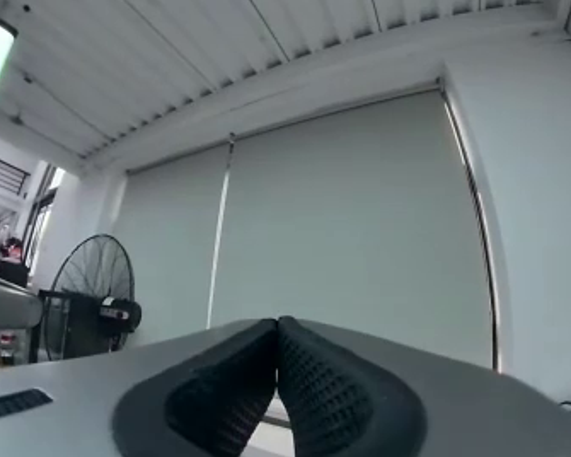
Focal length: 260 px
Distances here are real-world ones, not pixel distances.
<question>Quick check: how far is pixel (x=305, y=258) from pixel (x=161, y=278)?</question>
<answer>Roughly 1536 millimetres in a straight line.</answer>
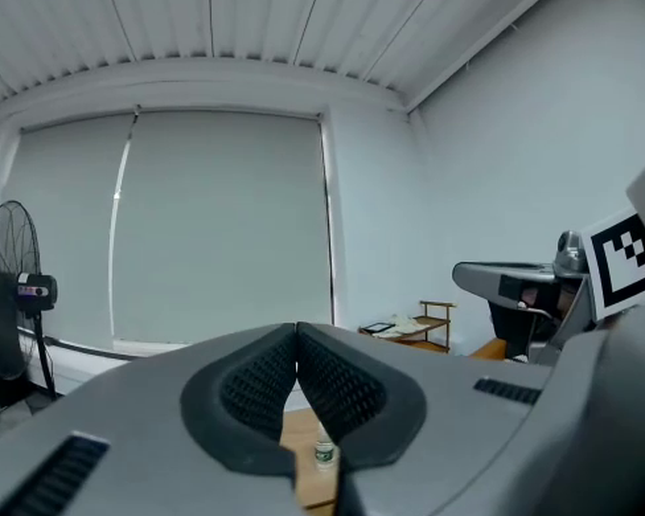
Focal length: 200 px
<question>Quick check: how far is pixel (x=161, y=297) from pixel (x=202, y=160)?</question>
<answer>Roughly 1240 millimetres in a straight line.</answer>
